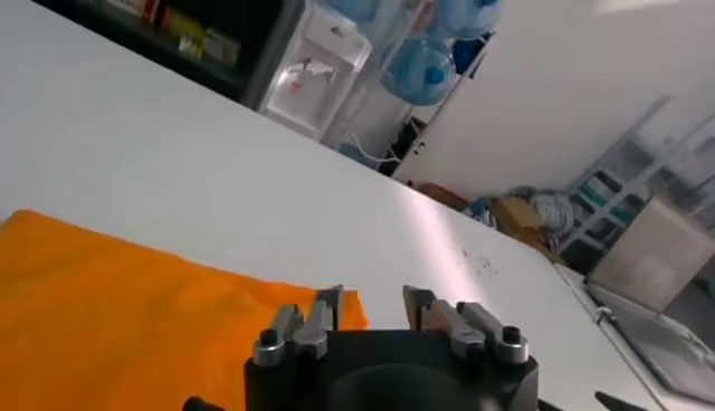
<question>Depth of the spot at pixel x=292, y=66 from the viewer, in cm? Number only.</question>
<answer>142.6</answer>
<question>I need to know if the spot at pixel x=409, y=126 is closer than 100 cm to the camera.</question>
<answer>Nope</answer>
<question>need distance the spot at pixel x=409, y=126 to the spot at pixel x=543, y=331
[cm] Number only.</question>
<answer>147.1</answer>
